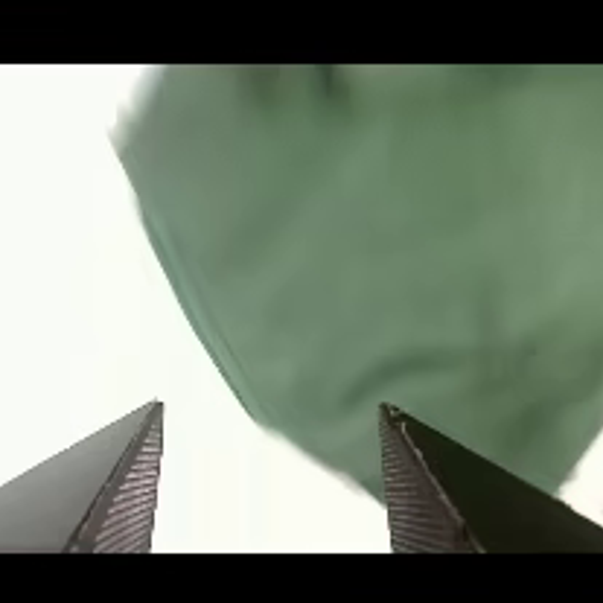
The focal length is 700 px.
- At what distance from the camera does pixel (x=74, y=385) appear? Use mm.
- About 260 mm
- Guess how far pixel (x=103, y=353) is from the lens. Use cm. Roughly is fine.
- About 26 cm
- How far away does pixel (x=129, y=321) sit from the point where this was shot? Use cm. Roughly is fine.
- About 25 cm
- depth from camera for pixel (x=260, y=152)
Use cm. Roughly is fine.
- About 23 cm
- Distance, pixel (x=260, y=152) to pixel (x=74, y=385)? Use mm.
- About 112 mm
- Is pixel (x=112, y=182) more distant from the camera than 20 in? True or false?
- False
